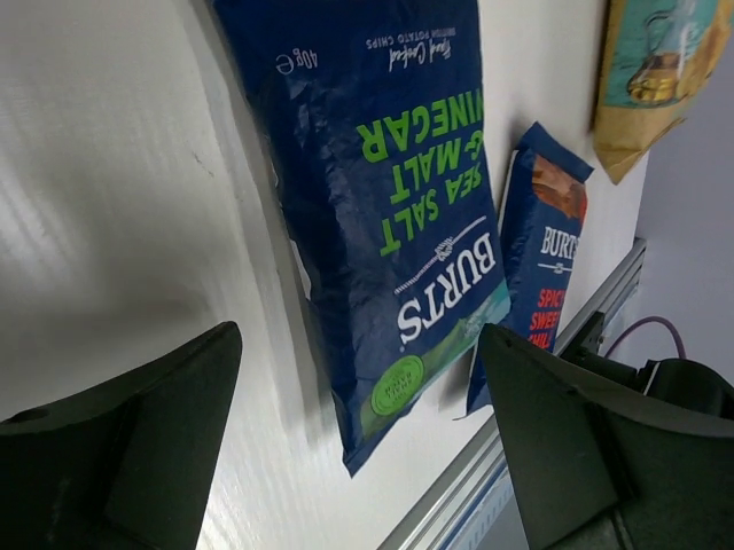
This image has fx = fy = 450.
the yellow bag near (663,50) horizontal side vs hand: right
approach-axis distance from the gripper tips to the yellow bag near (663,50): 10.0 inches
